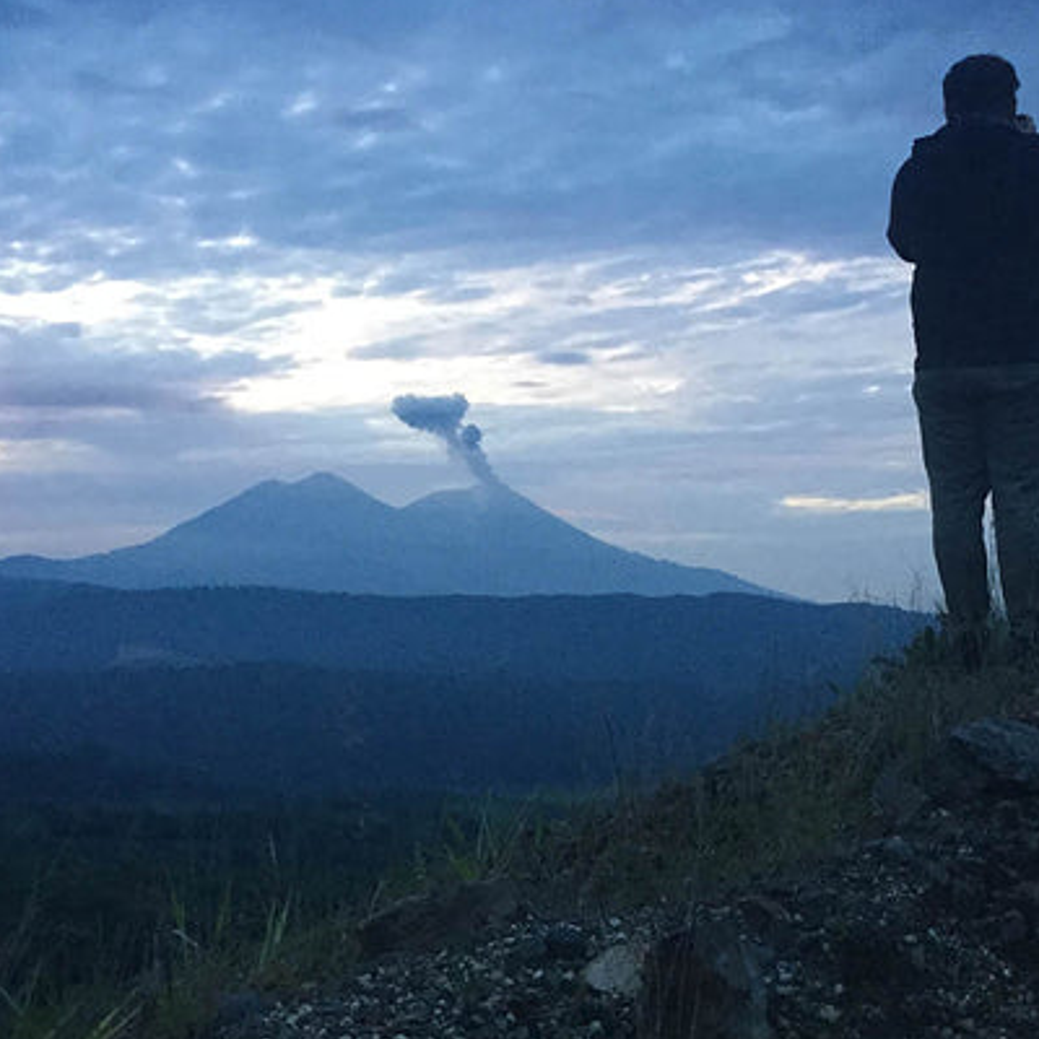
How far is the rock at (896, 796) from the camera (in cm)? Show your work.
Opposite edges: (896, 766), (896, 829)
Actual size ≈ 21.5 cm
Size in pixels = 829 − 766 = 63 px
Focal length ≈ 1420 px
Distance = focal length × actual size ÷ size in pixels = 1420 × 21.5 ÷ 63 = 484.6 cm
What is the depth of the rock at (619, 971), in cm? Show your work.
Opposite edges: (583, 971), (644, 971)
Actual size ≈ 15.9 cm
Size in pixels = 644 − 583 = 61 px
Distance = focal length × actual size ÷ size in pixels = 1420 × 15.9 ÷ 61 = 370.1 cm
